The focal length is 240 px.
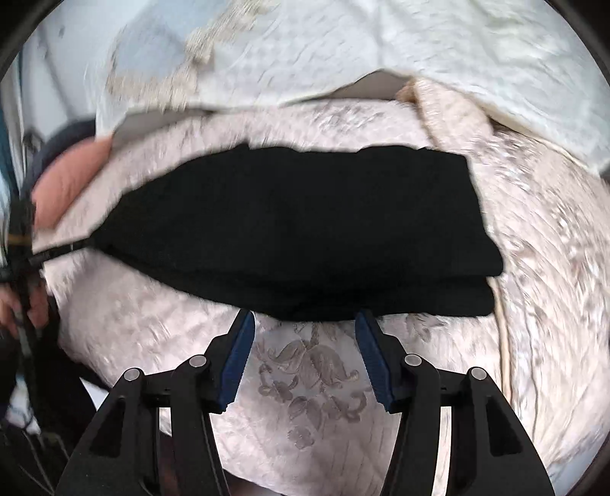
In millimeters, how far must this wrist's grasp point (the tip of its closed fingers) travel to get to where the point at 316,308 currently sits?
23

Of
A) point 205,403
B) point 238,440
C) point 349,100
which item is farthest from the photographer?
point 349,100

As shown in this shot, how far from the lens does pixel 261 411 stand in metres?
0.127

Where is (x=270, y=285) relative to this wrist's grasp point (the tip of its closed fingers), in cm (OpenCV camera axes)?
(-2.4, -1.5, 3.4)

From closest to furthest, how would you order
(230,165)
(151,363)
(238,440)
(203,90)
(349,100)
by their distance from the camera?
1. (238,440)
2. (151,363)
3. (230,165)
4. (349,100)
5. (203,90)

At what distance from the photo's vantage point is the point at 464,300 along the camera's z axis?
12.9cm

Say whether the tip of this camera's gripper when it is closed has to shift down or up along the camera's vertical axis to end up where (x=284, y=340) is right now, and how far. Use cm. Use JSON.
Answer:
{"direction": "down", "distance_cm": 2.1}

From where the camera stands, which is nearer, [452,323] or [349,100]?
[452,323]

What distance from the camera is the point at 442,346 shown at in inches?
5.04

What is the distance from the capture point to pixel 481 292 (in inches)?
4.98

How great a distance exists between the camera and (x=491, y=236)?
0.161 metres

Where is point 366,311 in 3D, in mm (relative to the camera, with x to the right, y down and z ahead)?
(31, 28, 112)

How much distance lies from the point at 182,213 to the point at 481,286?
0.957 ft

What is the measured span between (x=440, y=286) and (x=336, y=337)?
0.255 ft

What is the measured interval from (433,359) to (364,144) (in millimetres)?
262

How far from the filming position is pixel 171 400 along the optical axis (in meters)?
0.054

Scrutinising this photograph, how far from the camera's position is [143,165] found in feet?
1.449

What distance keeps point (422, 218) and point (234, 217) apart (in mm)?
165

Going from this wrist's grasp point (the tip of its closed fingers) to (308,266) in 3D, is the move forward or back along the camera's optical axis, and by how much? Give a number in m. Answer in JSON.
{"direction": "forward", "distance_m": 0.034}

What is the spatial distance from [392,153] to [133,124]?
0.841 meters

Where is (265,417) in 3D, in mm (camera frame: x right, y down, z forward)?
(-25, 105, 124)

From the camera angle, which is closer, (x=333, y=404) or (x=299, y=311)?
(x=333, y=404)

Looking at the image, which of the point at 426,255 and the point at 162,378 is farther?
the point at 426,255

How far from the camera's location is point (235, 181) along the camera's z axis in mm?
246

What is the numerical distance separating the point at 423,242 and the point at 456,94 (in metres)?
0.357

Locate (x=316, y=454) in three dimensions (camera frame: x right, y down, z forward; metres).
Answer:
(0.008, 0.123, 0.106)

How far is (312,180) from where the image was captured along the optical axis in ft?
0.714
